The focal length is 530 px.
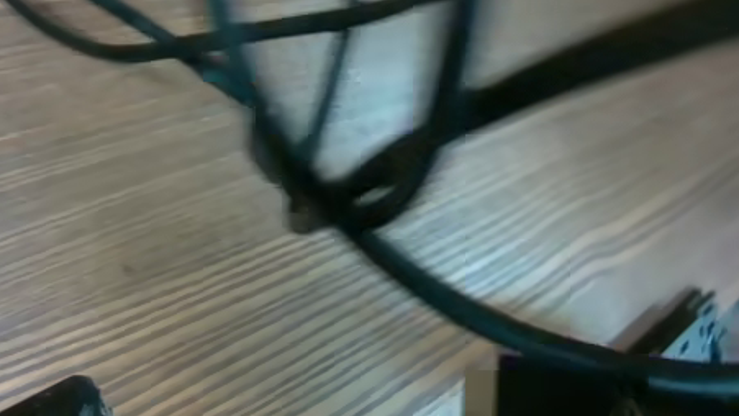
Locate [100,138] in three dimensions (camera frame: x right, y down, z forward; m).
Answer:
(-0.112, -0.029, 0.219)

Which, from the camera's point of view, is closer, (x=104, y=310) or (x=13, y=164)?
(x=13, y=164)

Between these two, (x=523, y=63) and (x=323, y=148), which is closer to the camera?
(x=323, y=148)

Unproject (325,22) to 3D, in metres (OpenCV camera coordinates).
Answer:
(-0.023, -0.096, 0.278)

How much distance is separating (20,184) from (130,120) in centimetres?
4.9

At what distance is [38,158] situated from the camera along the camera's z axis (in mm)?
206

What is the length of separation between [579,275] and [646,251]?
0.336ft

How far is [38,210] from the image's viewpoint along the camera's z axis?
0.207m

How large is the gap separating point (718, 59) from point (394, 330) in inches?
18.23

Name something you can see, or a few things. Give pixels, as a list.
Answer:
- crossed cables (326, 194)

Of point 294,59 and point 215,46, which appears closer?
point 215,46

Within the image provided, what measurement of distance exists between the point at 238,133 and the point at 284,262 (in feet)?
0.225

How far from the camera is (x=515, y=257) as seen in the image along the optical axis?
1.231 ft

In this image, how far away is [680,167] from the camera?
50.6 centimetres

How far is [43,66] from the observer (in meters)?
0.206

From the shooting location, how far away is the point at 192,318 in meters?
0.244

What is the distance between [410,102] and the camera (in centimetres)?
31.3

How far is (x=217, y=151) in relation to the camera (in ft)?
0.812
